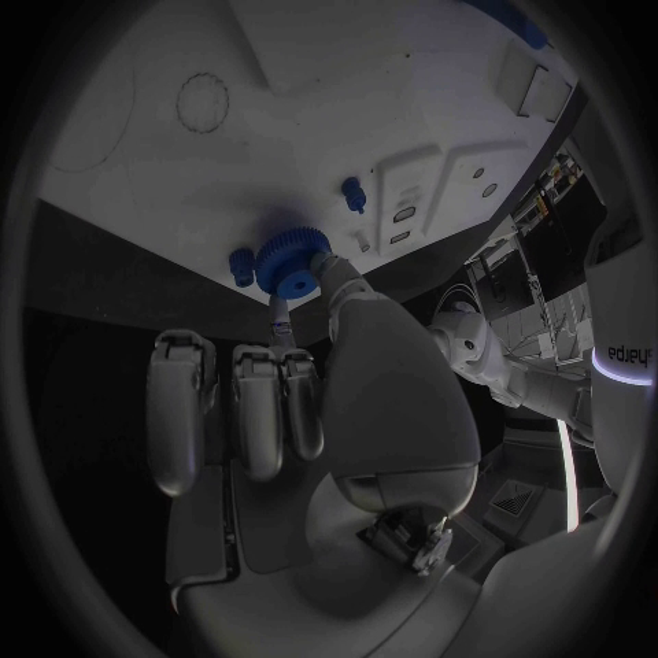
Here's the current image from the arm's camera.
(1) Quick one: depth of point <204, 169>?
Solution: about 2.8 in
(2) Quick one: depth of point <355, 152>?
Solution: about 3.7 in
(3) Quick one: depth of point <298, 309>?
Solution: about 11.6 in
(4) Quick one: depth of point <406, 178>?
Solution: about 4.5 in
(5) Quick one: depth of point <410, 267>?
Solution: about 12.6 in
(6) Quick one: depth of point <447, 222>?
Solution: about 7.6 in
